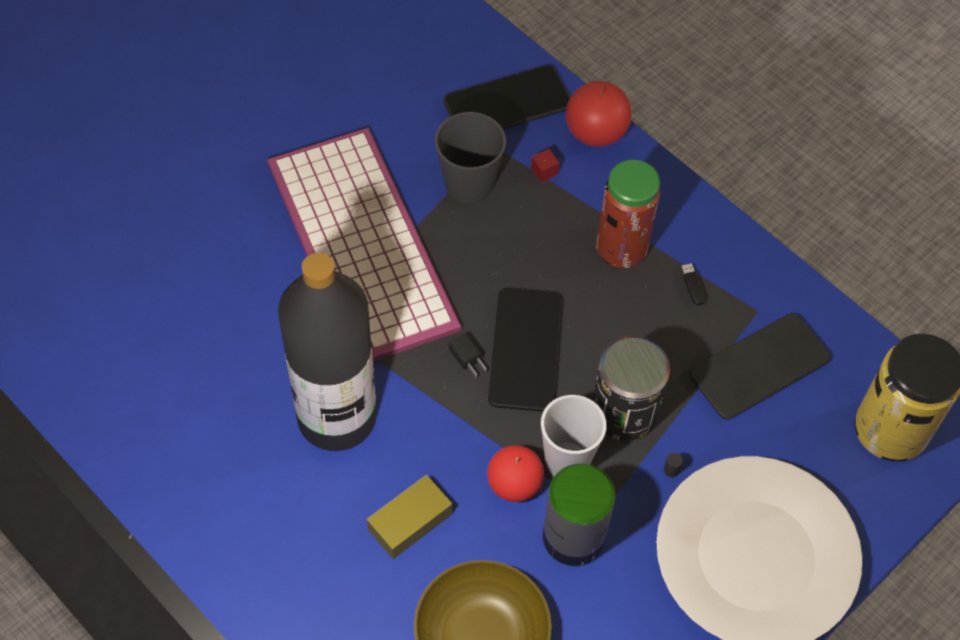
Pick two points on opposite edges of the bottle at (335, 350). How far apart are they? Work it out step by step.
Physical size ≈ 8.5 cm
Edges: (285, 355), (371, 348)
Size in the image = √((371 − 285)² + (355 − 348)²) = 86 px
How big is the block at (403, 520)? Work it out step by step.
Physical size ≈ 8.5 cm
Edges: (377, 541), (441, 492)
Size in the image = √((441 − 377)² + (541 − 492)²) = 81 px
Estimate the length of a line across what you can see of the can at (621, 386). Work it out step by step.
Physical size ≈ 7.1 cm
Edges: (596, 382), (663, 395)
Size in the image = √((663 − 596)² + (395 − 382)²) = 68 px
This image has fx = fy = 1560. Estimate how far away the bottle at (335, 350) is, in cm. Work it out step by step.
Depth = focal length × physical size / size in the image = 1560 × 8.5 / 86 = 154.2 cm
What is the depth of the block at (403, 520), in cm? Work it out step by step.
Depth = focal length × physical size / size in the image = 1560 × 8.5 / 81 = 163.7 cm
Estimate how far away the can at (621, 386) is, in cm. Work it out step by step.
Depth = focal length × physical size / size in the image = 1560 × 7.1 / 68 = 162.9 cm
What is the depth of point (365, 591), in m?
1.621
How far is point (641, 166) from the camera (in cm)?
172.4
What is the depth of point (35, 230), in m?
1.833
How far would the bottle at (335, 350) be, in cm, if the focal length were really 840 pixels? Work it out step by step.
Depth = focal length × physical size / size in the image = 840 × 8.5 / 86 = 83.0 cm
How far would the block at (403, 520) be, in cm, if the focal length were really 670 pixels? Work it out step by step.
Depth = focal length × physical size / size in the image = 670 × 8.5 / 81 = 70.3 cm
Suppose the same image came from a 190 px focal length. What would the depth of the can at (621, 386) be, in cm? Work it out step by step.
Depth = focal length × physical size / size in the image = 190 × 7.1 / 68 = 19.8 cm
